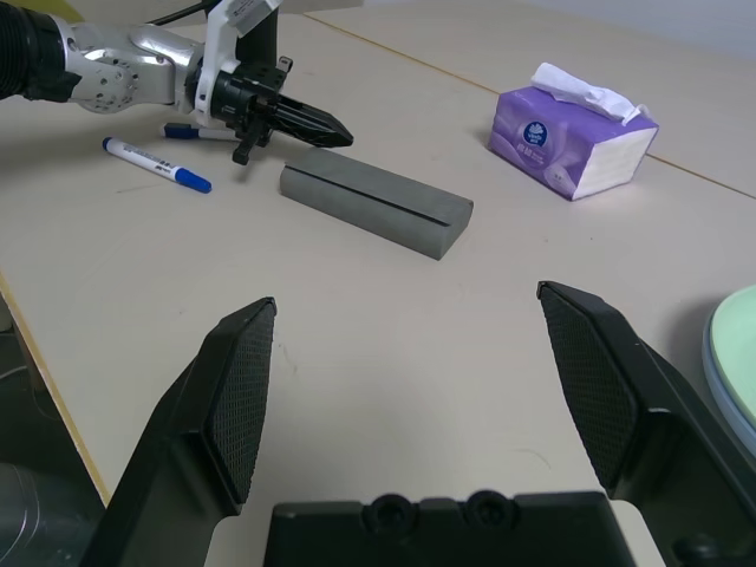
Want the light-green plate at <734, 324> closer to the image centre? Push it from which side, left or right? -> Right
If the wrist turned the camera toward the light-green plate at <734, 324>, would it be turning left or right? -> Right
